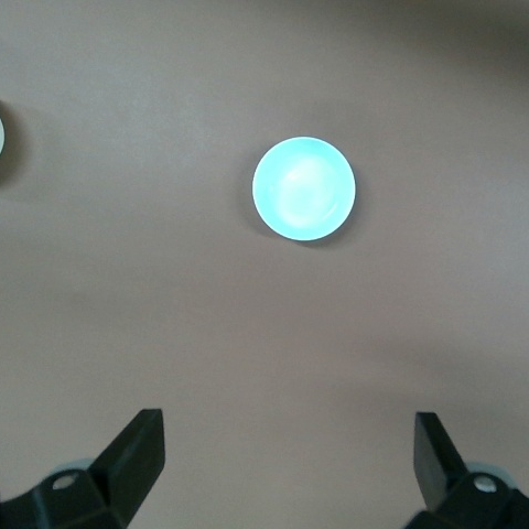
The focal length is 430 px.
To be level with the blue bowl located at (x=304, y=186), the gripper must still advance 38.4 centimeters.
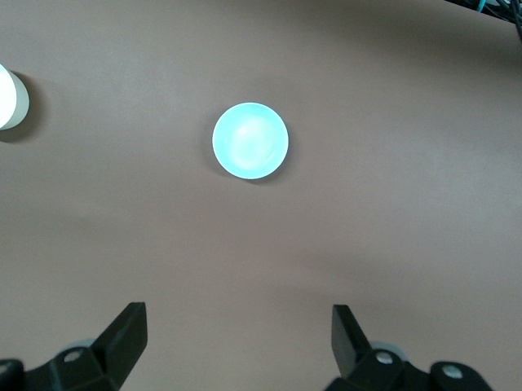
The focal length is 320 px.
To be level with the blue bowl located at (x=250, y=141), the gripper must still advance 38.4 centimeters.
